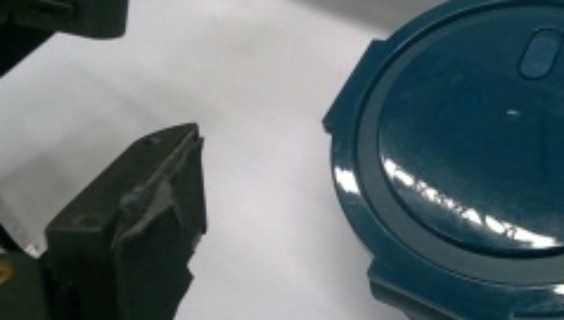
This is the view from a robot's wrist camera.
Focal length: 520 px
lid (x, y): (543, 136)
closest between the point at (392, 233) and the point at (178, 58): The point at (392, 233).
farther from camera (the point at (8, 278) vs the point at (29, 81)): The point at (29, 81).
